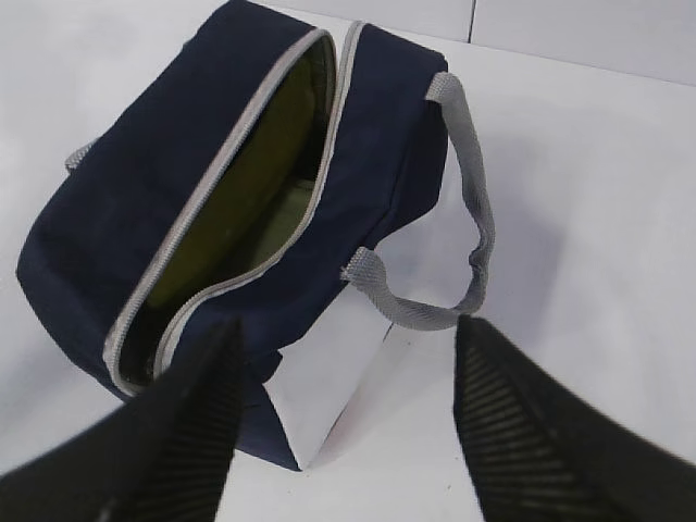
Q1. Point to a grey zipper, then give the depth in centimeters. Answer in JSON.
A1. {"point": [211, 178], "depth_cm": 25.5}

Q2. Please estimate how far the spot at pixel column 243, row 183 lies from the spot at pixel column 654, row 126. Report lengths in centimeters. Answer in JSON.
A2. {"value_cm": 40.3}

